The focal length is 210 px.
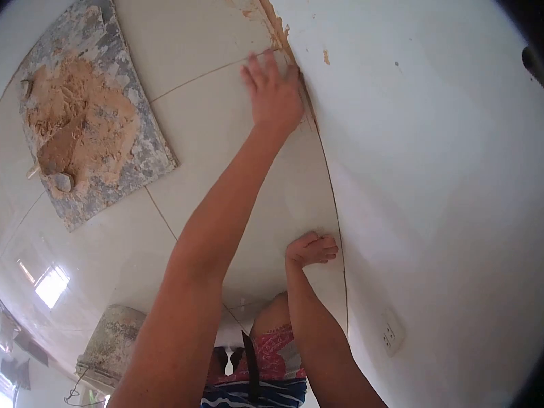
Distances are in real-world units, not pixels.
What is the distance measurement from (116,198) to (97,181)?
68mm

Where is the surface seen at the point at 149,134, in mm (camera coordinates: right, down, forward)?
(-237, -141, 347)

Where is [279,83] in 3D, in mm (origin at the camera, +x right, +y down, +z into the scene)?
(16, -201, 309)

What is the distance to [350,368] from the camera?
231 mm

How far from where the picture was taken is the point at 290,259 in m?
0.494

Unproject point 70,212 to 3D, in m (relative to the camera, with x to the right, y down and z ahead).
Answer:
(-0.541, 0.016, 0.367)

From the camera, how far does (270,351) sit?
417mm

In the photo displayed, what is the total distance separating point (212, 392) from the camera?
211 millimetres

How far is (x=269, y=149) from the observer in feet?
1.017

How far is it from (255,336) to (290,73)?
61.3 cm

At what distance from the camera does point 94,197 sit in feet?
1.213

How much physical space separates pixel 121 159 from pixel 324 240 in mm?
502

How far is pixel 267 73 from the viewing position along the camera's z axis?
308mm

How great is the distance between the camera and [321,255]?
0.498m

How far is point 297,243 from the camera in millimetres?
497

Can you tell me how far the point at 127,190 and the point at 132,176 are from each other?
0.133 ft

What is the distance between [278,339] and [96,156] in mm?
612
